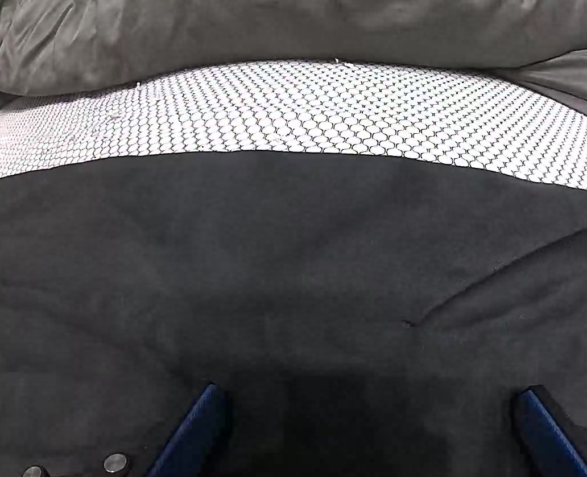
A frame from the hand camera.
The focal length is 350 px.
Along the camera's viewing axis, pixel (523, 394) is 8.2 centimeters out.
The straight-line distance between pixel (523, 394) and pixel (408, 430) is 3.9 centimeters.
Pixel (360, 228) appears at a camera distance of 13.8 centimeters.
Pixel (408, 430) lies at roughly 9.1 centimeters from the camera.
Depth-wise, of pixel (495, 323) and pixel (182, 263), the nearer is pixel (495, 323).
Measured from the camera, pixel (585, 77) is 26.1 centimeters away.
